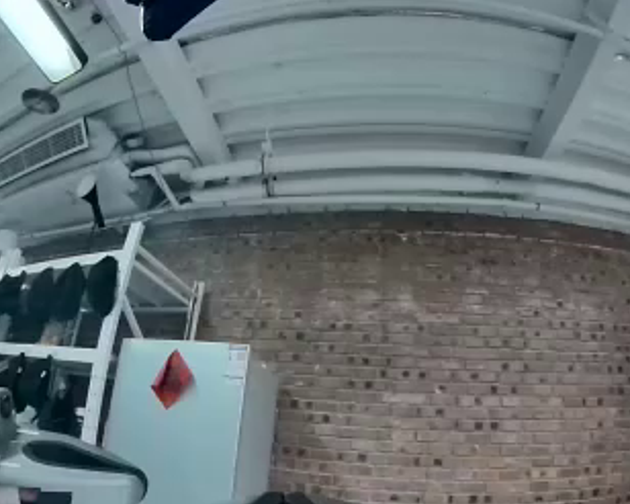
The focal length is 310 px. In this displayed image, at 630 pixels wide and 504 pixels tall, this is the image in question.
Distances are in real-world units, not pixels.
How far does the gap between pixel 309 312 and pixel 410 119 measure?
1.214 metres

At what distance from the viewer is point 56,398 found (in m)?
0.851

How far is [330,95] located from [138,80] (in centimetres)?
104.5

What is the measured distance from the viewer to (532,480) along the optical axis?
40.93 inches

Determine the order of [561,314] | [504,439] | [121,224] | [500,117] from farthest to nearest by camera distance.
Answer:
[121,224], [500,117], [561,314], [504,439]

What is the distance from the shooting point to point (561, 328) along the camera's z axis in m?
1.411

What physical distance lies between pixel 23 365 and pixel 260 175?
1.413 meters

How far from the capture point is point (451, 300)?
1.560m

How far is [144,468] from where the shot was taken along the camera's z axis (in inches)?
29.19

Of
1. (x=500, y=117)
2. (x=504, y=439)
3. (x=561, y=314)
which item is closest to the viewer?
(x=504, y=439)

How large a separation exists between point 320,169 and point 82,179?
1357 mm

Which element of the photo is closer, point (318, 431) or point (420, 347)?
point (318, 431)

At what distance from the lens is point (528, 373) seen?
4.305ft

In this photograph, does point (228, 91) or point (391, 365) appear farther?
point (228, 91)

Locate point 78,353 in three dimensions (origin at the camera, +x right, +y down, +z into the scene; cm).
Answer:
(-87.9, 32.7, 92.6)

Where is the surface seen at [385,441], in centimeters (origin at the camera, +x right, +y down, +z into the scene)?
(34.3, 84.6, 122.8)

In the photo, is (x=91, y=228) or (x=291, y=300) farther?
(x=91, y=228)

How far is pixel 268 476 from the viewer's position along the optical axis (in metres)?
1.133

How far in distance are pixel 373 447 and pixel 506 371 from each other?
76.4cm

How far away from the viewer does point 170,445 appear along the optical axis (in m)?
0.778

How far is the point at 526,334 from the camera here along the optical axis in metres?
1.416

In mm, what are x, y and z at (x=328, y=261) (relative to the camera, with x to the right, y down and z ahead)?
(74, 49, 1760)

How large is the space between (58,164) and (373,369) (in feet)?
7.415
